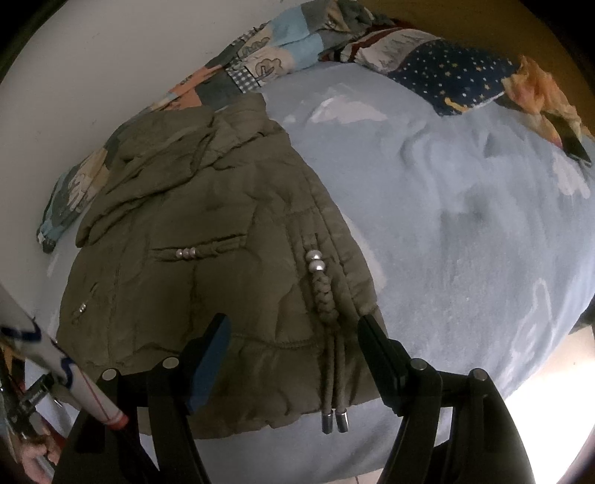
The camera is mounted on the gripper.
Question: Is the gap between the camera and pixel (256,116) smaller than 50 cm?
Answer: yes

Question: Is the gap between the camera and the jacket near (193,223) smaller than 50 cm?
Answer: yes

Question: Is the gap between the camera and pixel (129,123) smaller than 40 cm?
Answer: no

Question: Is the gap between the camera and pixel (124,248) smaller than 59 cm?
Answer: yes

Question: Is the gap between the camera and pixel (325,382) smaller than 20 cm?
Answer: yes

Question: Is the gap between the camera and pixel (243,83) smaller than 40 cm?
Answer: no

